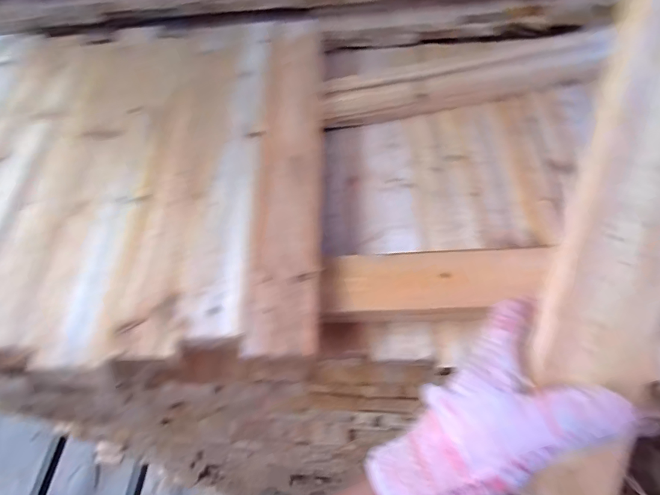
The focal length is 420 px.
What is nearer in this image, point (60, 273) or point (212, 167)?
point (60, 273)

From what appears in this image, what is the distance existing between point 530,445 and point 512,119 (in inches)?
17.55

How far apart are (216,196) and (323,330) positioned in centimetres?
18.3

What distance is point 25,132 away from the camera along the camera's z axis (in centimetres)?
51.3

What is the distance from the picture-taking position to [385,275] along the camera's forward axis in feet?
1.438

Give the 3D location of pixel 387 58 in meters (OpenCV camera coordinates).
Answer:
(0.087, -0.290, 0.649)

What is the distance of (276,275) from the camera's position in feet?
1.323

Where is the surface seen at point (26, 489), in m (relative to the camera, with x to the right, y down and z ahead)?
(-1.201, 0.958, 1.616)

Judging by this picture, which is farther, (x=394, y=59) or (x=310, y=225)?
(x=394, y=59)

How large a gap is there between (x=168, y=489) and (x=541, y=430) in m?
1.803

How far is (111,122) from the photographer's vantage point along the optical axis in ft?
1.720

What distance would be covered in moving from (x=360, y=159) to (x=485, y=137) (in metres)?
0.163

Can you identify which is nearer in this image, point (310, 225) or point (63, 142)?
point (310, 225)

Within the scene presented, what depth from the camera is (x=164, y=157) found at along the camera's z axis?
482 millimetres

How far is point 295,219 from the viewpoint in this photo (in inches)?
17.01

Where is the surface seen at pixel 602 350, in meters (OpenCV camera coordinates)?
(0.155, 0.059, 0.249)

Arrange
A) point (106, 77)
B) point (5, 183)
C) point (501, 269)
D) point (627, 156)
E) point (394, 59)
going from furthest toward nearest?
point (394, 59) → point (106, 77) → point (5, 183) → point (501, 269) → point (627, 156)

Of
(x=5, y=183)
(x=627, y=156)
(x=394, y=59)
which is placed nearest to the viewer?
(x=627, y=156)

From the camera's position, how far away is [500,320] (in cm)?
27.2

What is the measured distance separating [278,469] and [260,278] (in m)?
0.936

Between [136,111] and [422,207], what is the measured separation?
0.382m

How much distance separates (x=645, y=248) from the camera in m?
0.246

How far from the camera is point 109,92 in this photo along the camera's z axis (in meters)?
0.554
